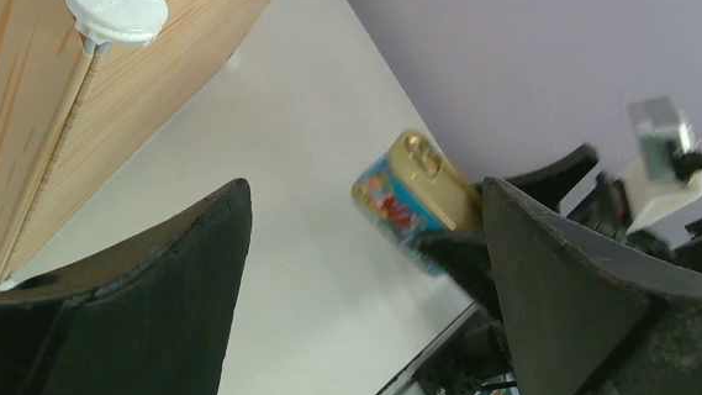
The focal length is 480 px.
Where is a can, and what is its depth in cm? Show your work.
Location: (411, 193)
Edge pixels: (379, 159), (451, 231)
Span in the image = √((451 - 379)² + (231 - 159)²) = 102 px
Physical span ≈ 6.9 cm
Distance from the camera = focal length · physical span / span in the image = 480 · 6.9 / 102 = 32.5 cm
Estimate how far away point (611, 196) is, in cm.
29.5
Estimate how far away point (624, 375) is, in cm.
6.7
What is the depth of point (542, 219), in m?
0.106
